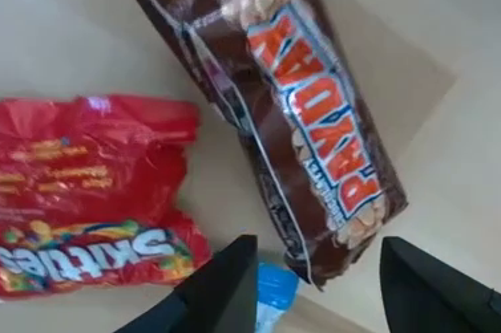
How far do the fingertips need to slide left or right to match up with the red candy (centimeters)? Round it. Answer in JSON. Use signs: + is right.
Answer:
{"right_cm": -7}
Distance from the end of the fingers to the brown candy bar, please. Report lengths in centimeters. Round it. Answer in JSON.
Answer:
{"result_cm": 7}
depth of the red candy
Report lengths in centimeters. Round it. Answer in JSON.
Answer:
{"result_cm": 12}
